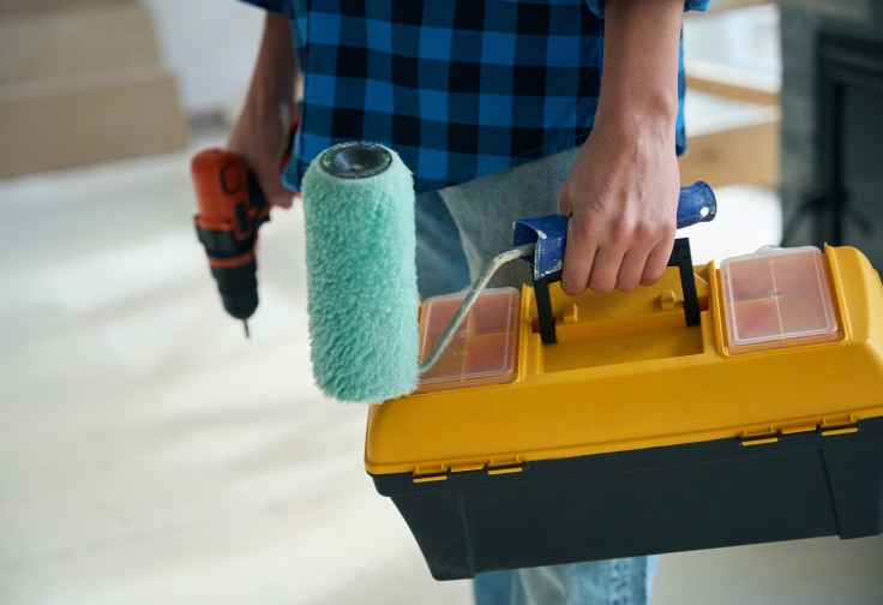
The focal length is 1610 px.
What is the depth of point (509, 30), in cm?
128.8
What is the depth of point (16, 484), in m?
2.296
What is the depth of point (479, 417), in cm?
119.8
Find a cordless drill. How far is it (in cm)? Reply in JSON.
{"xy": [229, 225], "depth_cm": 160.4}
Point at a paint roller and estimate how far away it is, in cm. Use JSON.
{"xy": [384, 271], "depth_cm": 113.1}
